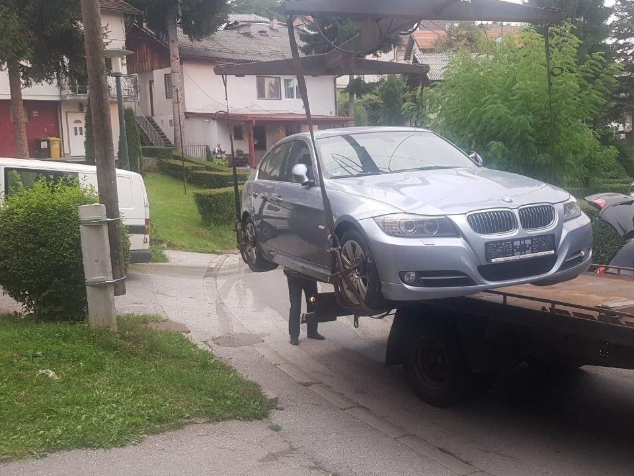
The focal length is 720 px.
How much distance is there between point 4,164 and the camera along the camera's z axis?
1156cm

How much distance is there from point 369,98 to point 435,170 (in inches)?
1566

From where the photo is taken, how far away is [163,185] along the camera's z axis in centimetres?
2659

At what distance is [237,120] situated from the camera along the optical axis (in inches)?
1590

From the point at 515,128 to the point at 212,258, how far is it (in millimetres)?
7154

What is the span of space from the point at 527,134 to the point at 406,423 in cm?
838

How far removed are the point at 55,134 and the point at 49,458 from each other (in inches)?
1452

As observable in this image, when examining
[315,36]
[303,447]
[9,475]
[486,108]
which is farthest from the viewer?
[315,36]

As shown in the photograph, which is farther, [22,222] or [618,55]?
[618,55]

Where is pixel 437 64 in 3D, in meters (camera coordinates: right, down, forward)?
(8.20, -11.73, 48.51)

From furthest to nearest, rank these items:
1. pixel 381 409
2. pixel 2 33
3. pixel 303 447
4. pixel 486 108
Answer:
pixel 2 33
pixel 486 108
pixel 381 409
pixel 303 447

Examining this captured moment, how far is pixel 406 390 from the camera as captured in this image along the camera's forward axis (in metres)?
7.21

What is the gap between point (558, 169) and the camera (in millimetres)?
13758

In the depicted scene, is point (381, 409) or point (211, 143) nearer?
point (381, 409)

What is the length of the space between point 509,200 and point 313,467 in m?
2.55

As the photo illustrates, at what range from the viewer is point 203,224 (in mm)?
19140

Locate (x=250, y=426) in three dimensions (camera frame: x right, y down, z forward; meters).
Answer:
(-0.52, 1.48, 5.66)

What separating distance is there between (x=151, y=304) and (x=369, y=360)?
12.3 feet

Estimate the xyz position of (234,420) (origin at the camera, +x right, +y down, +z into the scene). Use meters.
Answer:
(-0.65, 1.44, 5.72)

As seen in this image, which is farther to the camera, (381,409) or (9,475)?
(381,409)

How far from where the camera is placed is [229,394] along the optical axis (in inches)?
243

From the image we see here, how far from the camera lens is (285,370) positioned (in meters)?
7.76

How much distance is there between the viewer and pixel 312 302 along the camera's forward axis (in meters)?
8.10
